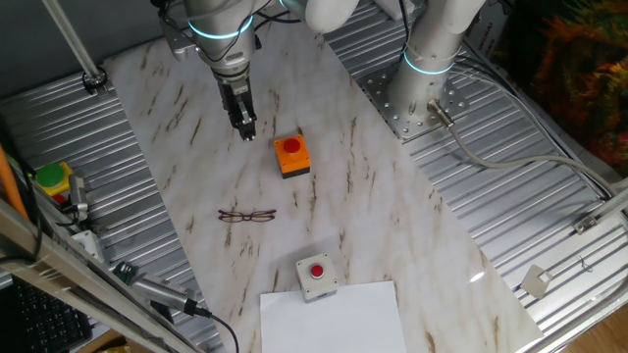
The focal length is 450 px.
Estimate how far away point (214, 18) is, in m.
0.649
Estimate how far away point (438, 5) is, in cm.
91.8
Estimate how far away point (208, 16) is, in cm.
64.6
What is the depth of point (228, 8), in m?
0.641
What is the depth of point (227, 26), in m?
0.669
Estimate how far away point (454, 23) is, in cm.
94.1
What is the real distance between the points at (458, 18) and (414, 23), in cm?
12.1
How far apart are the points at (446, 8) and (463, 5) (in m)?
0.032
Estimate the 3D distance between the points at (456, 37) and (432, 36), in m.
0.055
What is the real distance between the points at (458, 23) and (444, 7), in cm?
6.1
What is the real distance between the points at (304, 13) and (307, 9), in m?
0.010
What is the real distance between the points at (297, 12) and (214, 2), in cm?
11.7
